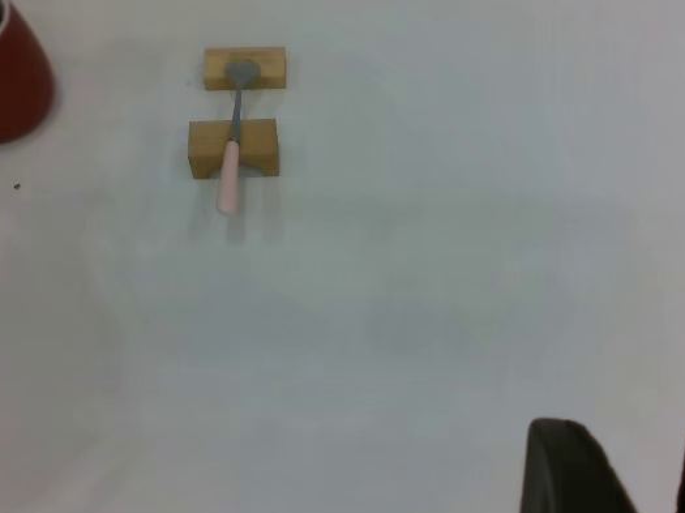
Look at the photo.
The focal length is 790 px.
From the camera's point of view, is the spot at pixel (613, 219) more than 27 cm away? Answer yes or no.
Yes
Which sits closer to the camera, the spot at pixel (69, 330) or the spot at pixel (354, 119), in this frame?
The spot at pixel (69, 330)
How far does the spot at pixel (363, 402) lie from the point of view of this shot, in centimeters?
49.3 cm
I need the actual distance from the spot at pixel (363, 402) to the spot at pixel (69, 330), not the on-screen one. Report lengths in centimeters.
19.5 cm
